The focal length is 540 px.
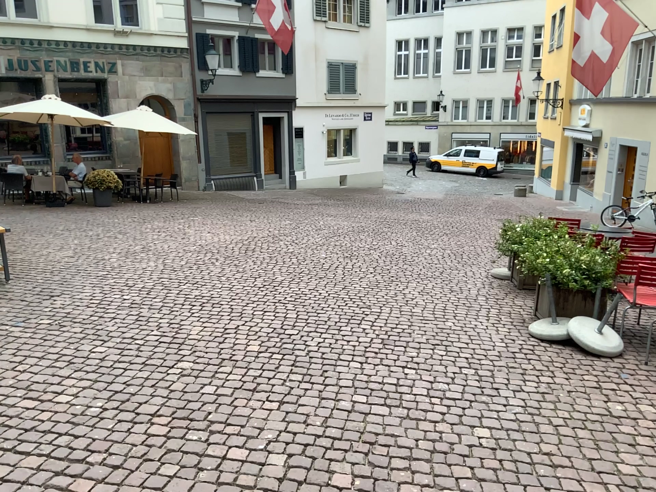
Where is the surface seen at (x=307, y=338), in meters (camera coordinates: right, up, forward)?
(-0.12, -0.76, 4.46)

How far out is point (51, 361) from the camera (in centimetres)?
373

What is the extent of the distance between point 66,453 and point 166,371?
41.4 inches

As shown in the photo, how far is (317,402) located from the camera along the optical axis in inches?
130

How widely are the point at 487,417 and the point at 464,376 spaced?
609 millimetres

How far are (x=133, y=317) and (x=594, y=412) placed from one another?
3.65 metres

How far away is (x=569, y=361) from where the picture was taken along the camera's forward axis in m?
4.25

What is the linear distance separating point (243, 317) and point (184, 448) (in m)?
2.20

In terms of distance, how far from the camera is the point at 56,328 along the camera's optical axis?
14.5 feet

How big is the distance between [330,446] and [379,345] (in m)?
1.62

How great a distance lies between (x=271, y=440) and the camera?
2842 mm

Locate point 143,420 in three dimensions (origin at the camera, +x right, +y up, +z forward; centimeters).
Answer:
(-99, -96, 299)

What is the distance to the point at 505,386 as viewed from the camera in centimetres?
370

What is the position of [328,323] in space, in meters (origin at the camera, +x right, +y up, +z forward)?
(0.05, -0.69, 4.88)

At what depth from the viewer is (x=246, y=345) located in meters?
4.21

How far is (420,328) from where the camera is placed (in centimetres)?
488

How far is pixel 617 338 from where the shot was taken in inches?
182
